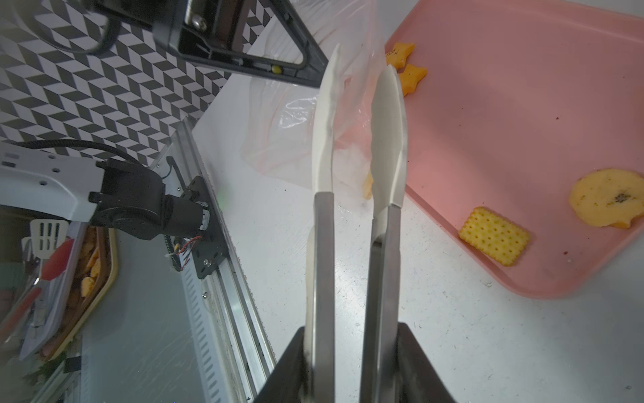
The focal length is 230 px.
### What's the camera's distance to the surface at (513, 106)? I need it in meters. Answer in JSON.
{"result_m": 0.220}

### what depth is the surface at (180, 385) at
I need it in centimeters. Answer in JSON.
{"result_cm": 32.6}

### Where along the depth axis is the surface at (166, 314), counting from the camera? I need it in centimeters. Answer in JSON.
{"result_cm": 38.3}

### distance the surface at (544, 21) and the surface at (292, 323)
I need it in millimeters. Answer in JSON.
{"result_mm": 404}

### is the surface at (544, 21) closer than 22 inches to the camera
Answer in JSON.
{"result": true}

